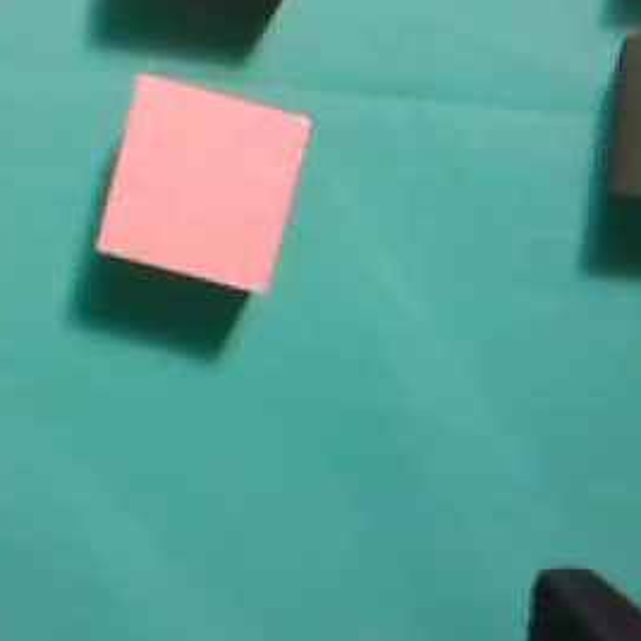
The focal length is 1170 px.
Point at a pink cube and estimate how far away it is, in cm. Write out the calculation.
Pixel: (202, 185)
Edge pixels: (180, 274), (227, 96)
Size in the image = √((227 − 180)² + (274 − 96)²) = 184 px
Physical size ≈ 3.1 cm
Depth = focal length × physical size / size in the image = 1170 × 3.1 / 184 = 19.7 cm
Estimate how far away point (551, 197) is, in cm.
22.5
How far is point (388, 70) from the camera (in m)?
0.223
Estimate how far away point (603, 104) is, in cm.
22.4
